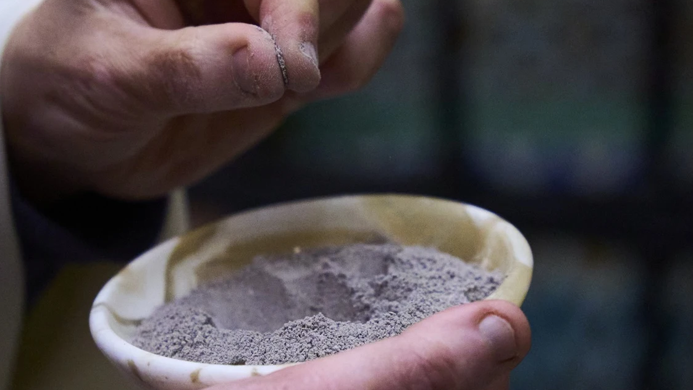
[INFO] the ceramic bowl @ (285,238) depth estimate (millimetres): 490
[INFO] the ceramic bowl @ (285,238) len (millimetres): 133
